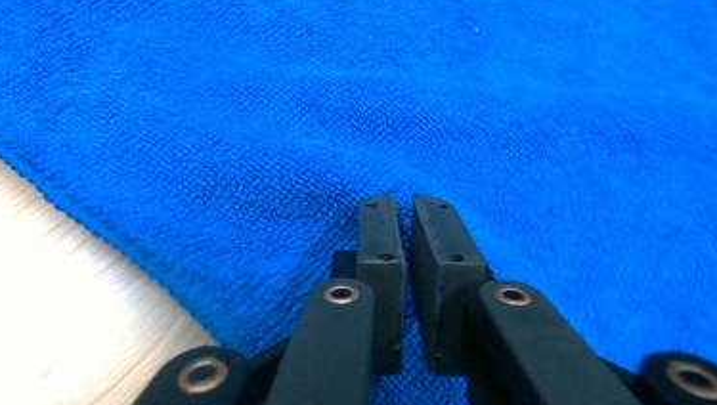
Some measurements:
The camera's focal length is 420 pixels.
Tell me which of the spot at pixel column 222, row 213 and the spot at pixel column 542, row 75 is more distant from the lens. Tell me briefly.
My answer is the spot at pixel column 542, row 75.
Tell me the distance from the camera to the spot at pixel column 354, row 73. Tell me briefly.
Depth: 0.177 metres.
Which one's further back, the spot at pixel column 687, row 81 or the spot at pixel column 421, row 268? Tell me briefly.
I'd go with the spot at pixel column 687, row 81.
is the camera less than 0.1 metres away from the spot at pixel column 71, row 18
nope
